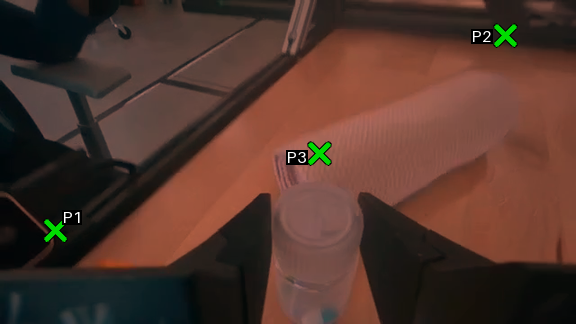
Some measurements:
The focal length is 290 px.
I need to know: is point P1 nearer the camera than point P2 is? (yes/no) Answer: Yes
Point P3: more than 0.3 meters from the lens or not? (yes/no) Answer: No
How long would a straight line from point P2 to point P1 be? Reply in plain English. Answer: approx 0.452 meters
